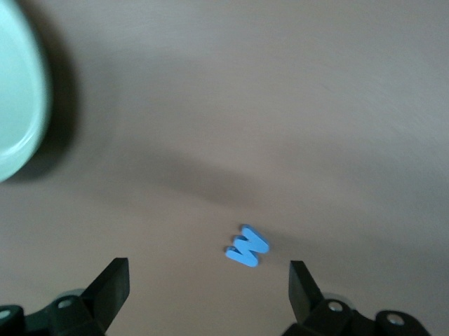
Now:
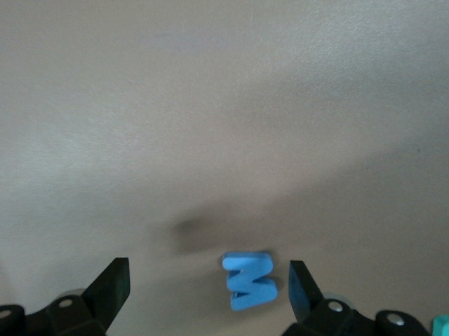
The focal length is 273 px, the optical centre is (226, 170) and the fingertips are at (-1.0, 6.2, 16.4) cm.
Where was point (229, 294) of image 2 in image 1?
[228, 245]
